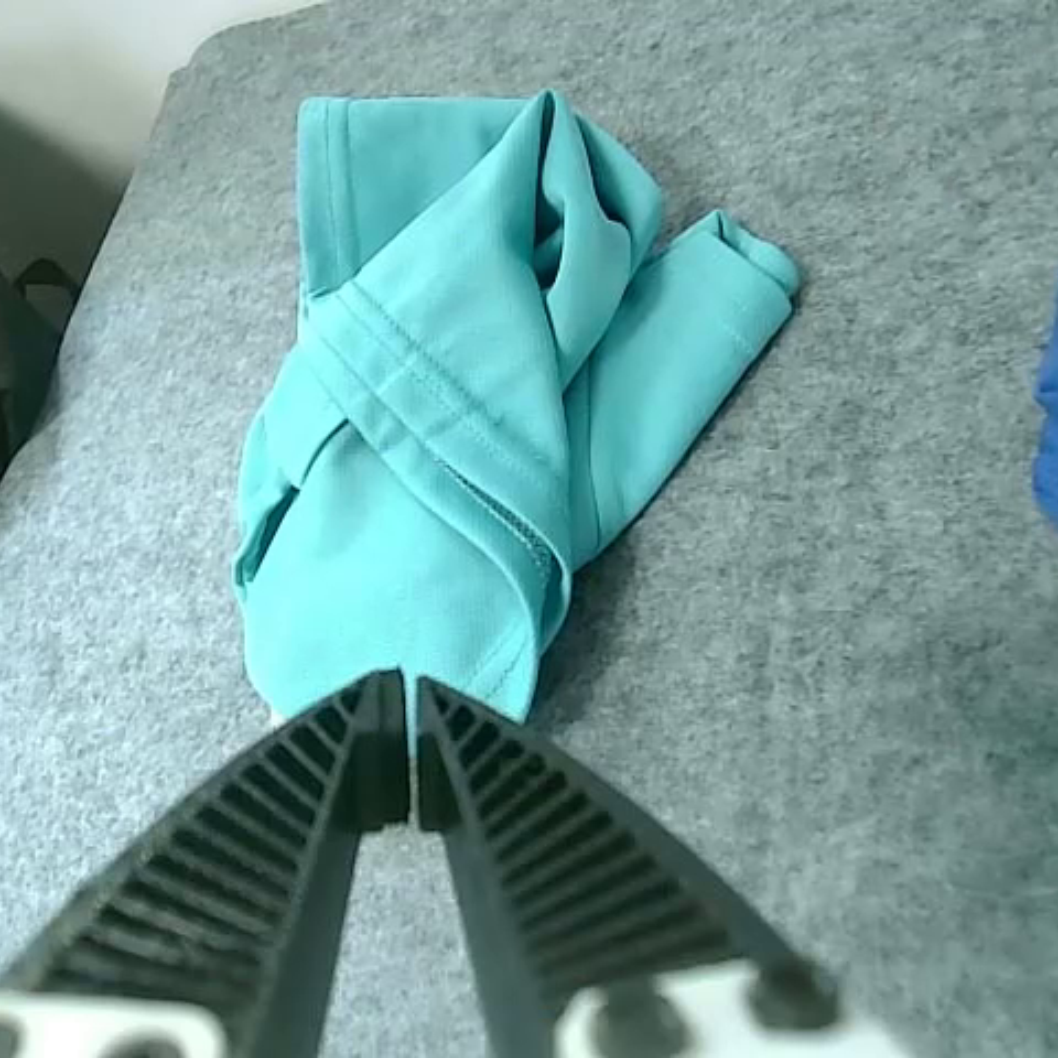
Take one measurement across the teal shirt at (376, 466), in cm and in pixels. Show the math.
Physical span ≈ 18.4 cm
Opposite edges: (245, 665), (600, 128)
Span in pixels = √((600 − 245)² + (665 − 128)²) = 644 px
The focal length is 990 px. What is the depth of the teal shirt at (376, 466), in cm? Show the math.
Depth = focal length × physical span / span in pixels = 990 × 18.4 / 644 = 28.3 cm
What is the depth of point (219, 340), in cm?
42.4
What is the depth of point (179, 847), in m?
0.098
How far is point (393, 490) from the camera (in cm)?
26.9
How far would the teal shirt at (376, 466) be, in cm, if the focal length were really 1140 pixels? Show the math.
Depth = focal length × physical span / span in pixels = 1140 × 18.4 / 644 = 32.6 cm
